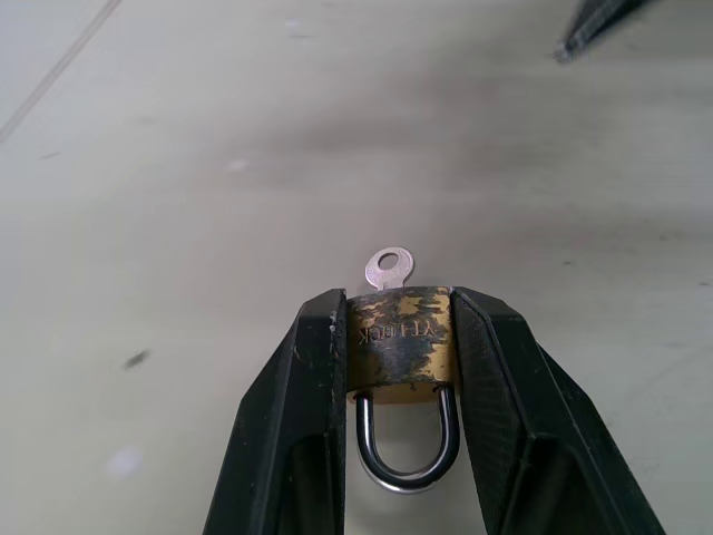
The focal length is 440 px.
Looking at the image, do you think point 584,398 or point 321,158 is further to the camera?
point 321,158

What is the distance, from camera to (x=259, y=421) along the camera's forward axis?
6.1 cm

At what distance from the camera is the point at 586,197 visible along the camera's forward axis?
0.120 metres

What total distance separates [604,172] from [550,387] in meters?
0.088

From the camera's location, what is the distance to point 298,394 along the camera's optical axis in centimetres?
6.2

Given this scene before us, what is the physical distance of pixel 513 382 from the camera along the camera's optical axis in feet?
0.204

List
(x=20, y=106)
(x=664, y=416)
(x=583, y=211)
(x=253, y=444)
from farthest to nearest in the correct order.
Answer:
(x=20, y=106)
(x=583, y=211)
(x=664, y=416)
(x=253, y=444)

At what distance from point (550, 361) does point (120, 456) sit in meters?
0.087

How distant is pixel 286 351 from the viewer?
71mm

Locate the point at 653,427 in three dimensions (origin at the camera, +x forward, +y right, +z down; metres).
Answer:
(0.085, 0.058, 0.031)

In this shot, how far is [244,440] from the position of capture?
0.059 metres

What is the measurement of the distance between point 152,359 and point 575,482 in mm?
92

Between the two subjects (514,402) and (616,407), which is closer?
(514,402)

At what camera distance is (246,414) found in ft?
0.204

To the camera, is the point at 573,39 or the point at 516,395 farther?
the point at 573,39

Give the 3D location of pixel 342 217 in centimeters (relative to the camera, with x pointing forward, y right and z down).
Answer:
(12.5, -0.4, -1.5)

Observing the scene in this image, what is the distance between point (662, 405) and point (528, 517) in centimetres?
4.6

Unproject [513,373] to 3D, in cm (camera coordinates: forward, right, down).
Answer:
(6.3, 2.3, 1.5)

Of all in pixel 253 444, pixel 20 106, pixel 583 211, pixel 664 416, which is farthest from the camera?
pixel 20 106

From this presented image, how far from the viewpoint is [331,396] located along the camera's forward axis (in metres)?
0.062

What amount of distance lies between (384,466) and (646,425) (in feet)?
0.173

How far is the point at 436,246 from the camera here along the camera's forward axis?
4.54 inches

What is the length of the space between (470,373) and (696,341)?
0.057m
